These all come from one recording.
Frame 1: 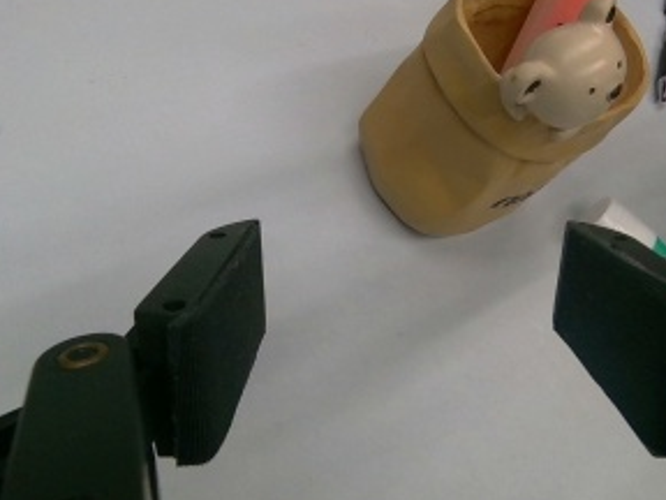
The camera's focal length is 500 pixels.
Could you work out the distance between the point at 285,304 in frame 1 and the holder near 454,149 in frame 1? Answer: 80 millimeters
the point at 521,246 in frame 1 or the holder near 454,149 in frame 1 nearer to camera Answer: The holder near 454,149 in frame 1
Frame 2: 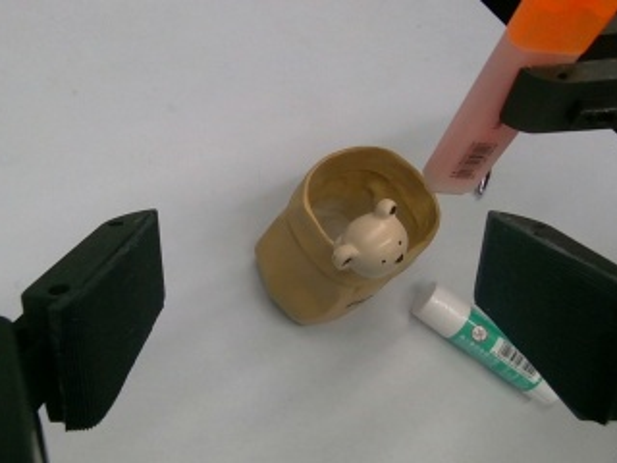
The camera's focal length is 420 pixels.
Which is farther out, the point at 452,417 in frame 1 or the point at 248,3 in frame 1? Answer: The point at 248,3 in frame 1
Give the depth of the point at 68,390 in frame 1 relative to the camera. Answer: 66 millimeters
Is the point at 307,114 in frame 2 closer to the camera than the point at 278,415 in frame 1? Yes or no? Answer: No
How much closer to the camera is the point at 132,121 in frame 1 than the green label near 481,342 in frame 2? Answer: 61 millimeters
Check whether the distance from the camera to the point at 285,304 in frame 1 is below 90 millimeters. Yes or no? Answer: No
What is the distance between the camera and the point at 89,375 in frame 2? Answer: 67 millimeters
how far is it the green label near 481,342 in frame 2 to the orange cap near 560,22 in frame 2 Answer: 183 millimeters
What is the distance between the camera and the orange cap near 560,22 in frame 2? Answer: 130 millimeters
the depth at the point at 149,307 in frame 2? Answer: 90 millimeters
